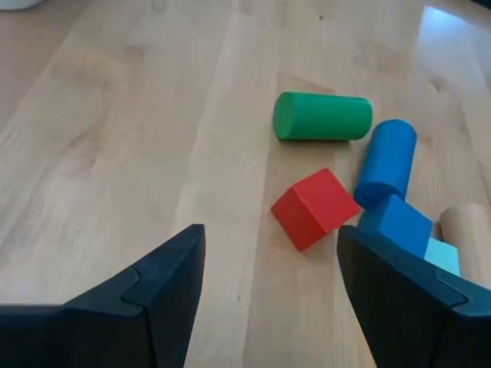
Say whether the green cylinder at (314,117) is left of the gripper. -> No.
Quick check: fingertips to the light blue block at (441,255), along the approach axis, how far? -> Approx. 7 cm.
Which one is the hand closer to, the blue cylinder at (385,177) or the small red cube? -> The small red cube.
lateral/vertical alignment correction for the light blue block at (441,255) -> 11 cm right / 5 cm down.
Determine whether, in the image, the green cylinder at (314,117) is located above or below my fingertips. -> Above.
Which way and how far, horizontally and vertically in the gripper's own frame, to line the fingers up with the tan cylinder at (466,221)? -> 13 cm right / 4 cm down.
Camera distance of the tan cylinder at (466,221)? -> Approx. 21 cm.
